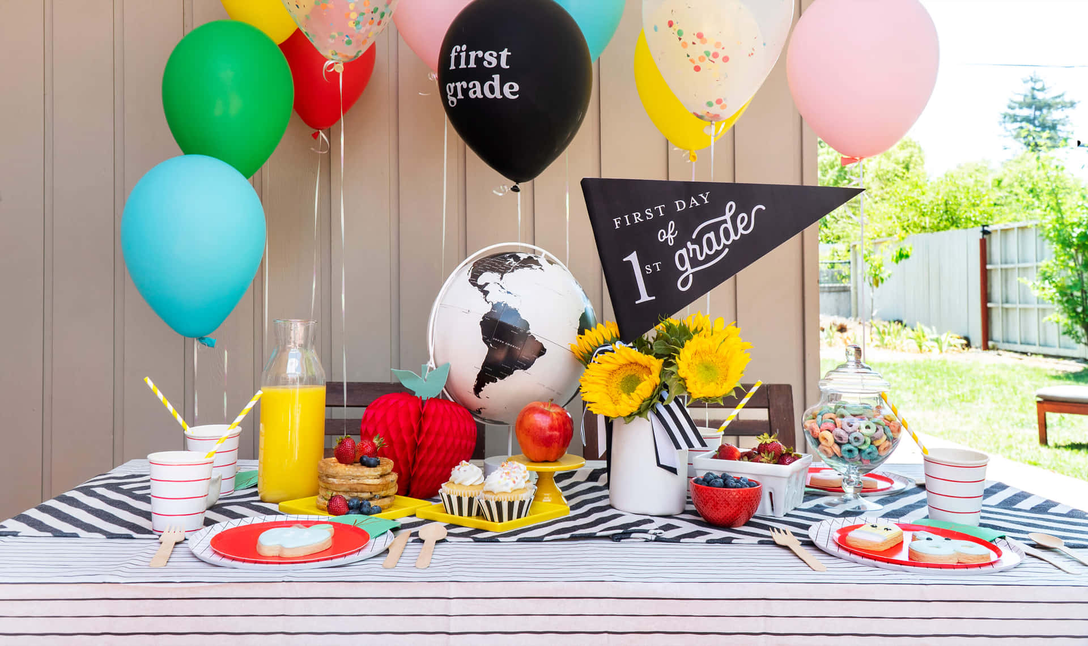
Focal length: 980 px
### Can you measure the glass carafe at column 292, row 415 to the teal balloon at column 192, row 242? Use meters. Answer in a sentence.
The distance separating the glass carafe at column 292, row 415 and the teal balloon at column 192, row 242 is roughly 0.43m.

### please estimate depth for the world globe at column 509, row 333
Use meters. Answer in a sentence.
In this image, the depth of the world globe at column 509, row 333 is roughly 1.42m.

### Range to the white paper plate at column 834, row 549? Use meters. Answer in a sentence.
The white paper plate at column 834, row 549 appears at a camera distance of 1.06m.

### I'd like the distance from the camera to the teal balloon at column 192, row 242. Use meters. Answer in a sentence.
The teal balloon at column 192, row 242 sits 1.54m from the camera.

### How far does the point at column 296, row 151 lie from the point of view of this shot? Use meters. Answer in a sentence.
From where the picture was taken, the point at column 296, row 151 is about 2.10m away.

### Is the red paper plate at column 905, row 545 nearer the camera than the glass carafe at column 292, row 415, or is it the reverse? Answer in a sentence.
In this photo, of the red paper plate at column 905, row 545 and the glass carafe at column 292, row 415, the one closer to the camera is the red paper plate.

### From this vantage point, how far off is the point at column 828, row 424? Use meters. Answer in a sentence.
In camera coordinates, the point at column 828, row 424 has a depth of 1.22m.

